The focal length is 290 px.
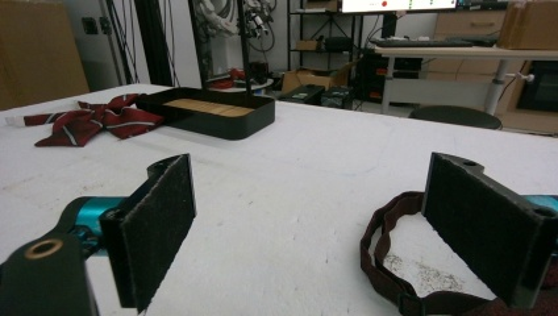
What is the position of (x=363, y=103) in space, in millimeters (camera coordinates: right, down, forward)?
(862, -548, 2899)

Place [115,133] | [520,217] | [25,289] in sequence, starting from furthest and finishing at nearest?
[115,133]
[520,217]
[25,289]

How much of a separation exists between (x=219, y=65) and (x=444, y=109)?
243.6cm

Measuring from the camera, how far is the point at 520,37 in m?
1.177

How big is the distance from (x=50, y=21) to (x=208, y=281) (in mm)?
2056

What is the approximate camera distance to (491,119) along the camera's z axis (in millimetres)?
1085

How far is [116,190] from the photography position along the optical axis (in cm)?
25.1

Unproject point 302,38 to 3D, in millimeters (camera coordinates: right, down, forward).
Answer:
(269, -1381, 3325)

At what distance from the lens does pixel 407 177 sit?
26.2 cm

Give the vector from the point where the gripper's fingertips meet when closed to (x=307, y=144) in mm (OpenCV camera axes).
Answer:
(24, -22, 223)

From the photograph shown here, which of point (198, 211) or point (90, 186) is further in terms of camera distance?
point (90, 186)

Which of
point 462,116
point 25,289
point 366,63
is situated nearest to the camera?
point 25,289

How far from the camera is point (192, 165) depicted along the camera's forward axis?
29.2 centimetres

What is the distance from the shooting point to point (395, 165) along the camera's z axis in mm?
284

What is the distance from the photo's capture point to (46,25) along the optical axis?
5.157ft

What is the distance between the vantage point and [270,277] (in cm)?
16.4

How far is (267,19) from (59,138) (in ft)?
10.762

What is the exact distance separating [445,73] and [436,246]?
94.82 inches

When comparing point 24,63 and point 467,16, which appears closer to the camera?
point 24,63

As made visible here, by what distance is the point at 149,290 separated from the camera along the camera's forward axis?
64 mm

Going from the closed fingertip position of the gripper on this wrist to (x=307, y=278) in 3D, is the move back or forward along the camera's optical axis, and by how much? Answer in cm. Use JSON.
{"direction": "forward", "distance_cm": 5.0}

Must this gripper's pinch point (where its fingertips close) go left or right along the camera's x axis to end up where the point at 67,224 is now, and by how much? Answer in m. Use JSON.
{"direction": "left", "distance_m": 0.054}

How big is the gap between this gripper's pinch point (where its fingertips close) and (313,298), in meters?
0.079

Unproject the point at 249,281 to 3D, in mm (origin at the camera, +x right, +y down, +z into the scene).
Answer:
(-17, 70, 162)

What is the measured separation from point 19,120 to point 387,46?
1408mm

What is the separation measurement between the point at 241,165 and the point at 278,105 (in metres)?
0.217

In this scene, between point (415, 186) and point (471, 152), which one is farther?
point (471, 152)
